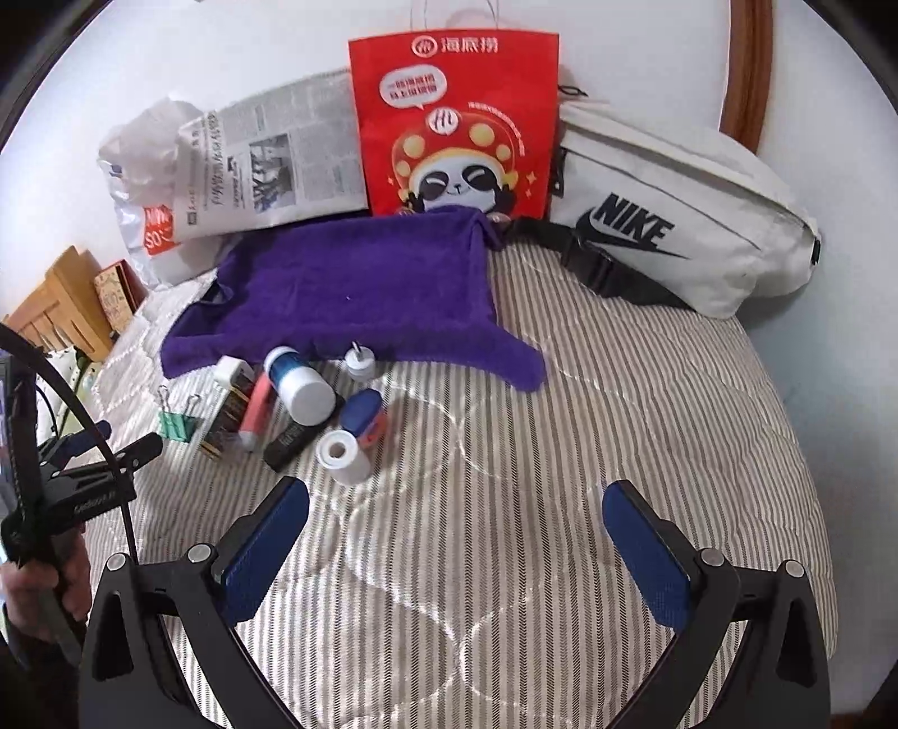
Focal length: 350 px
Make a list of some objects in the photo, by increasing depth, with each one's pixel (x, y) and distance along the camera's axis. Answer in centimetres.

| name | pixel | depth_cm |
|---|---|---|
| small white round object | [339, 452] | 21.8 |
| dark blue oval object | [360, 410] | 22.5 |
| black marker | [296, 437] | 23.7 |
| green binder clip | [179, 427] | 24.1 |
| pink tube | [254, 421] | 24.6 |
| white nike bag | [692, 211] | 25.8 |
| small white round object | [360, 361] | 26.4 |
| red paper bag | [452, 116] | 30.6 |
| newspaper | [290, 152] | 33.1 |
| purple towel | [406, 287] | 35.1 |

